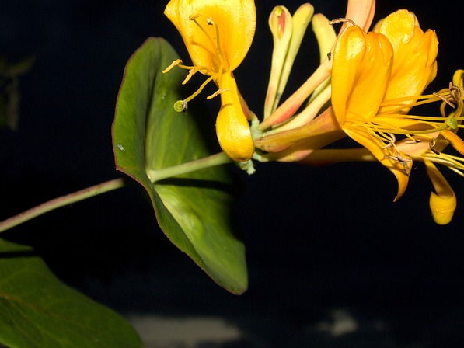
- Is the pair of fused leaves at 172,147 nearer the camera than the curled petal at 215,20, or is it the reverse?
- The curled petal.
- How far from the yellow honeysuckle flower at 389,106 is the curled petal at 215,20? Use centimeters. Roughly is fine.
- Approx. 4 centimetres.
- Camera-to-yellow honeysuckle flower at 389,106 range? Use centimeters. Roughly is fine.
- Approx. 19 centimetres.
